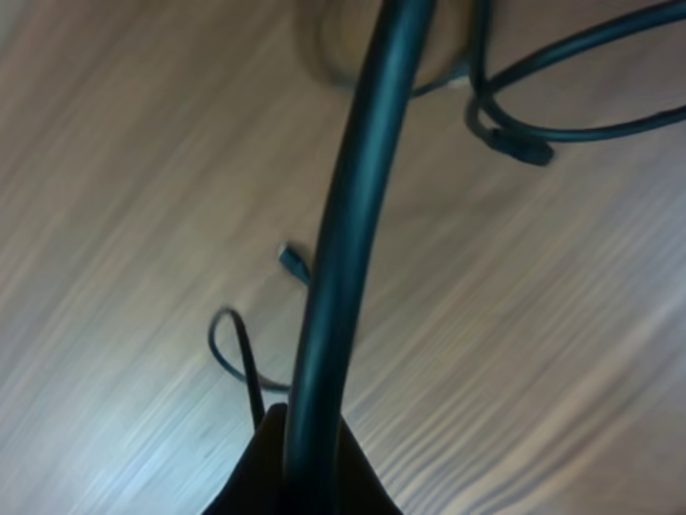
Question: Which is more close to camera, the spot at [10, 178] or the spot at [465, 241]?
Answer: The spot at [465, 241] is closer.

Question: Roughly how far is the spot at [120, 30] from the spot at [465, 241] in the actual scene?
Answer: Roughly 38.2 centimetres.

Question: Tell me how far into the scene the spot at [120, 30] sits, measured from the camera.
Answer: 43.6 centimetres, roughly.

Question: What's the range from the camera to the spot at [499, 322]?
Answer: I'd estimate 35.8 centimetres.

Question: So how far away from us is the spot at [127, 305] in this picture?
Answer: Roughly 42.0 centimetres.

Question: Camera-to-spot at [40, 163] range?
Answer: Approximately 44.8 centimetres.

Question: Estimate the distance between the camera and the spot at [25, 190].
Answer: Approximately 45.0 centimetres.

